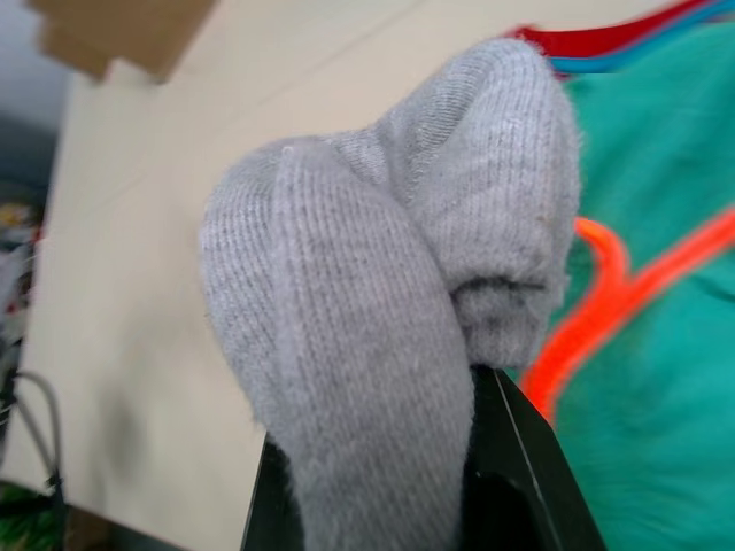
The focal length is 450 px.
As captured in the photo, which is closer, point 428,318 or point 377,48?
point 428,318

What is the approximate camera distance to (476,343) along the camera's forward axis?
0.220ft

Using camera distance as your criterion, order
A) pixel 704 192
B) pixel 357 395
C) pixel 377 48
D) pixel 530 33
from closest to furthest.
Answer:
pixel 357 395
pixel 704 192
pixel 530 33
pixel 377 48

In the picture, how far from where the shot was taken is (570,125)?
2.83 inches

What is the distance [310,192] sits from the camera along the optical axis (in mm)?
60

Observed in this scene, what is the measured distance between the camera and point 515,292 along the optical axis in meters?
0.065

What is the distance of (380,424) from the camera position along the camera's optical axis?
0.052 metres

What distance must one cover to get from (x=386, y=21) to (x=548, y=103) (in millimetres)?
331

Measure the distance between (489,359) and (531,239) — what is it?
19 millimetres

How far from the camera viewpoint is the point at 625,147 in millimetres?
178

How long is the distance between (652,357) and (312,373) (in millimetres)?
150

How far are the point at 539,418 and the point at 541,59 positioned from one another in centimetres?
5.8

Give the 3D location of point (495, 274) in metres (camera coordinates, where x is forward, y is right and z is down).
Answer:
(0.062, 0.018, 0.000)

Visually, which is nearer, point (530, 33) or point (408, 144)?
point (408, 144)

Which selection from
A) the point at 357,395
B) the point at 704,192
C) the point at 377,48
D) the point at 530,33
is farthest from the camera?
the point at 377,48

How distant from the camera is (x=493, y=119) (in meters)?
0.067

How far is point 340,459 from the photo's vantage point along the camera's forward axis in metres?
0.052

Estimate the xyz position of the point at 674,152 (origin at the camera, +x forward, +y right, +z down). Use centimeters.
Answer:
(16.6, 11.5, -4.5)

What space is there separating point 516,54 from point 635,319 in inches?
4.94

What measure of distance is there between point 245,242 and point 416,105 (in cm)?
6.0

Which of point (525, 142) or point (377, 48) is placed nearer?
point (525, 142)

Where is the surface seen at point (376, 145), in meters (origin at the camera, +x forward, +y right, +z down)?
(0.108, 0.002, -0.030)

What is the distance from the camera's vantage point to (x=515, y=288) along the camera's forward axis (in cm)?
6.5
